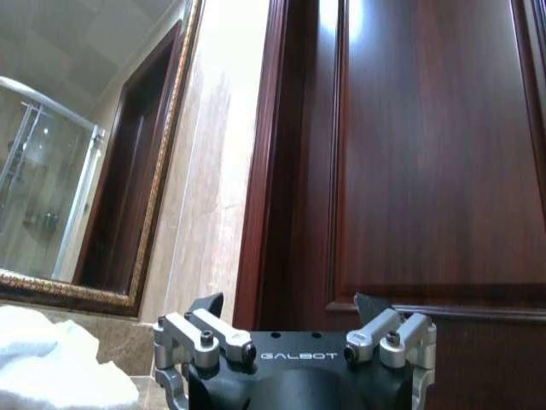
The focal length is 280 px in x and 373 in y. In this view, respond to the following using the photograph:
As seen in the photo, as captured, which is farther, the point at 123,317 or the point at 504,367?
the point at 123,317

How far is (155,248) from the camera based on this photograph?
3.029 ft

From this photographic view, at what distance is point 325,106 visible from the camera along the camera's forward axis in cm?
80.9

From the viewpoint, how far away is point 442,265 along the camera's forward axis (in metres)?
0.521

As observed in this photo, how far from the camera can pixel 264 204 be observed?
0.701 m

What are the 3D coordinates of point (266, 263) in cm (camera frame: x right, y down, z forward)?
(-2.4, 10.0, 67.6)

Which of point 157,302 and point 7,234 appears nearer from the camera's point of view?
point 157,302

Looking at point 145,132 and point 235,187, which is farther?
point 145,132

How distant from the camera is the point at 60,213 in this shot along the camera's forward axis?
206.8 cm

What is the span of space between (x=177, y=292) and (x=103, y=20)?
1614mm

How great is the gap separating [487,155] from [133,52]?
2127 millimetres

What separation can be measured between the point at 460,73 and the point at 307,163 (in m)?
0.385

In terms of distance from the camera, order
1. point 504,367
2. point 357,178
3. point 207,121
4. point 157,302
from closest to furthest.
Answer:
1. point 504,367
2. point 357,178
3. point 157,302
4. point 207,121

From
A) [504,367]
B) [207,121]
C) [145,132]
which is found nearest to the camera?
[504,367]

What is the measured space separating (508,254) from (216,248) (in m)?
0.682

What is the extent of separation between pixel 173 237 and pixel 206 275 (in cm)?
23.7

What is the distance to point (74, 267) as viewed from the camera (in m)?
1.653

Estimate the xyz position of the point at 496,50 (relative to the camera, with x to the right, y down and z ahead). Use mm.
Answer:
(434, -234, 547)

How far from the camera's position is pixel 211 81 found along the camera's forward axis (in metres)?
1.138

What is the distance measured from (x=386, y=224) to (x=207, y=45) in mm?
970

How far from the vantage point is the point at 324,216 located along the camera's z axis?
0.718 meters

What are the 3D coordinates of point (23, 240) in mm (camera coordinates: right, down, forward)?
(-1978, 187, 2150)

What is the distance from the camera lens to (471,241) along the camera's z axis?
500mm
